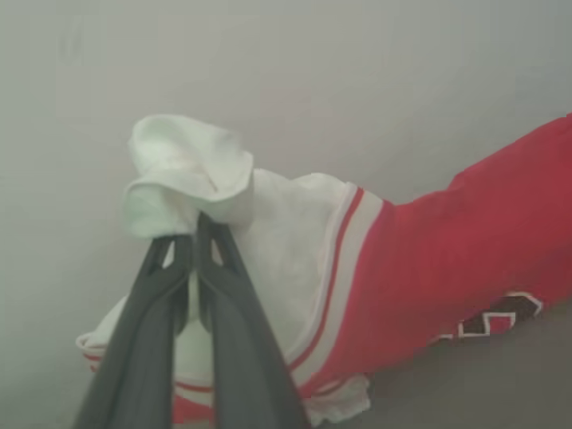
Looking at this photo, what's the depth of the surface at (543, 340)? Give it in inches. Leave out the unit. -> 13.5
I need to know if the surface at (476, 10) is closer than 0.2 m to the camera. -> no
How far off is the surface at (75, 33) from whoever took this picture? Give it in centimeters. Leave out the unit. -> 28.9
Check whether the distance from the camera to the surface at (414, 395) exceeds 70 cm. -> no
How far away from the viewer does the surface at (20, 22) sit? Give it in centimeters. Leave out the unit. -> 26.8
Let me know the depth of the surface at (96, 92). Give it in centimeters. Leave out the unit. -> 31.6
